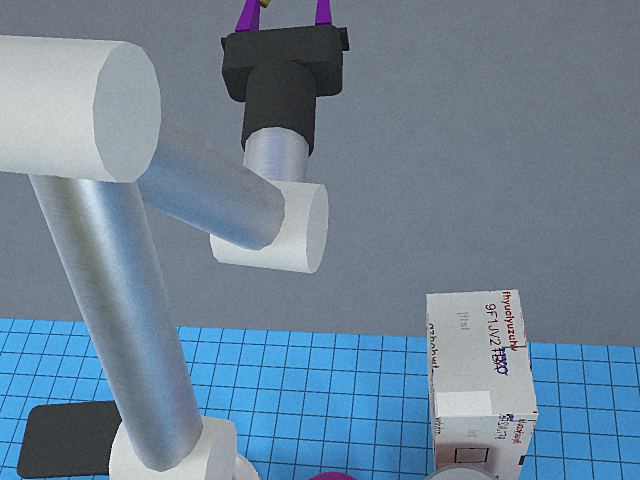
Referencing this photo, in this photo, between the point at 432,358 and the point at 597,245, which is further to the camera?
the point at 597,245

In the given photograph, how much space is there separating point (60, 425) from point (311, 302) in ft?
3.195

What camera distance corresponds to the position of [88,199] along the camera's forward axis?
0.348 m

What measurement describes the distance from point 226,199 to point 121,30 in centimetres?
202.6

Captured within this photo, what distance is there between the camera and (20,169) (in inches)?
13.33

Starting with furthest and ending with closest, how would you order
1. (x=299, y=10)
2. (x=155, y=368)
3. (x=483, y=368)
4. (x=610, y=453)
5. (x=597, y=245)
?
1. (x=299, y=10)
2. (x=597, y=245)
3. (x=610, y=453)
4. (x=483, y=368)
5. (x=155, y=368)

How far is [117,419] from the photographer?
2.240ft

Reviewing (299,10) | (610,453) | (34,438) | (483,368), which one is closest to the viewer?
(483,368)

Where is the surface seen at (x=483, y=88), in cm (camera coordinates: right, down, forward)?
(43.4, -40.2, 193.9)

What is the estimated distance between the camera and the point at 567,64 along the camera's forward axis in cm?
194.9

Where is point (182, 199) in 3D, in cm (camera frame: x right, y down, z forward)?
(-7.6, -2.2, 40.6)

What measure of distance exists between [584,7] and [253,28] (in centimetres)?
171.3

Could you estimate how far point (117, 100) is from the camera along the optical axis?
0.323m

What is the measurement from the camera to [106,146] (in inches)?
12.54

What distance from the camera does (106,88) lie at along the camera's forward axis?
31.3 cm

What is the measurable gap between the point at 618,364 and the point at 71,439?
0.505 metres

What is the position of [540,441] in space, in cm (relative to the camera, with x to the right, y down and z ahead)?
(19.0, 17.4, 63.0)

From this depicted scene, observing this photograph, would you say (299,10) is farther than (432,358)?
Yes

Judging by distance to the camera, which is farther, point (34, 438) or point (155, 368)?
point (34, 438)

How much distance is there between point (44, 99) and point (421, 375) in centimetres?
46.3

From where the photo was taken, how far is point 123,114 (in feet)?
1.082

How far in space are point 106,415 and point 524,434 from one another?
15.15 inches

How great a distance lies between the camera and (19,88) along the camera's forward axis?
31.3 cm
